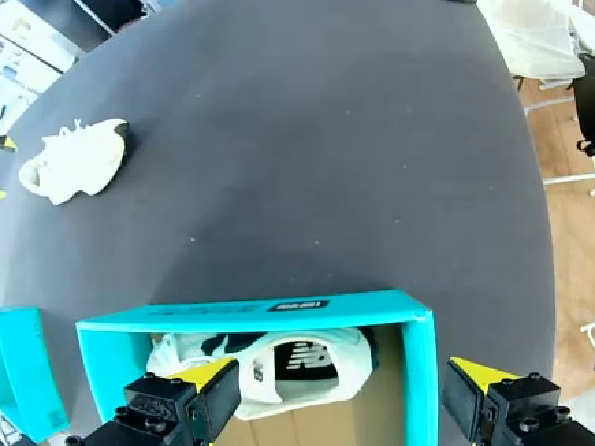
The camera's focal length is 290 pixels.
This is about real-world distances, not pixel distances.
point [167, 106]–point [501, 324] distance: 599mm
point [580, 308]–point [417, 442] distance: 1394mm
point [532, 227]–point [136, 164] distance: 604mm
